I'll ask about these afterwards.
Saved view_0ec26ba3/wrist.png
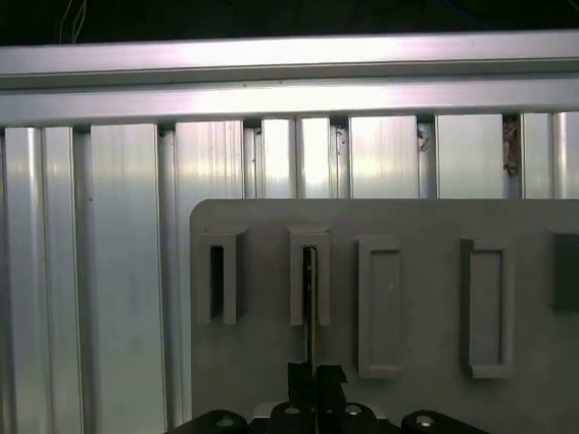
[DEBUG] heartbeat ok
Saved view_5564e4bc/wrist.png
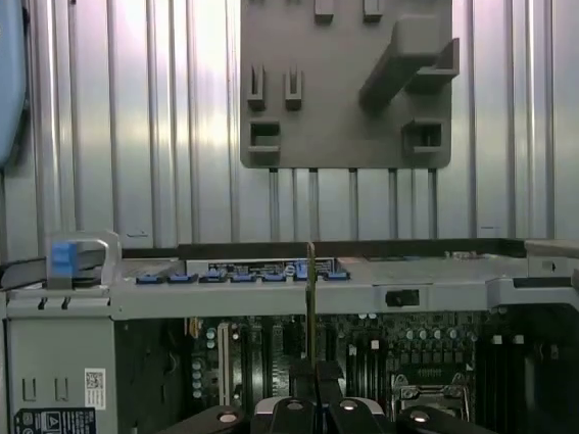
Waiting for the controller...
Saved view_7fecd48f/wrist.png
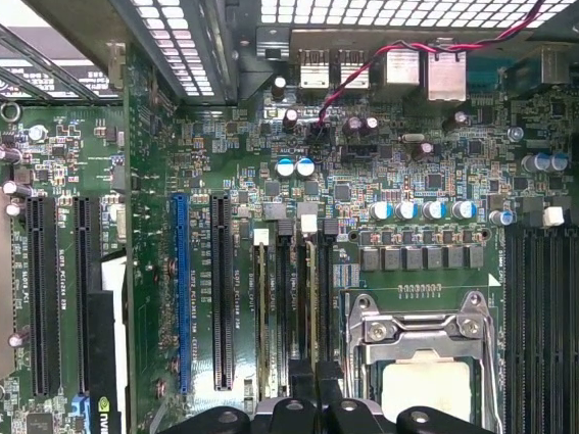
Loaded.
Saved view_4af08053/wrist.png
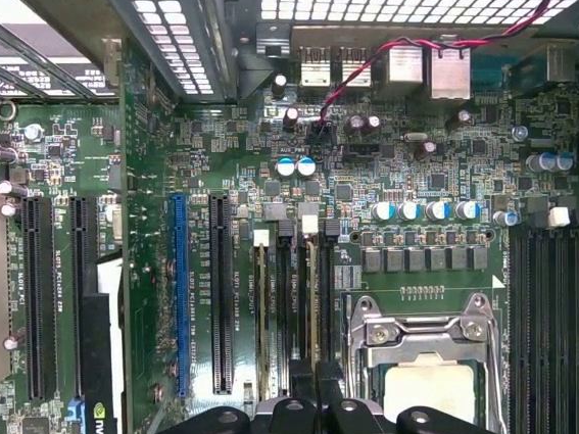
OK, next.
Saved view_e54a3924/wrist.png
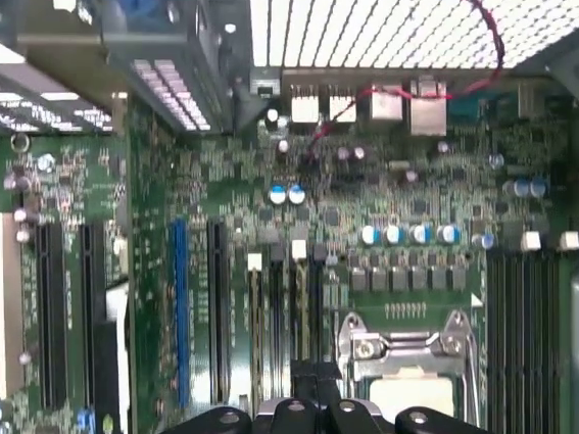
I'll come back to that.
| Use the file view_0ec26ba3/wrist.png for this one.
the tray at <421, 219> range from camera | 17.8 cm |
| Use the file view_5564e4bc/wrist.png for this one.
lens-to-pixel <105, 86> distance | 40.6 cm |
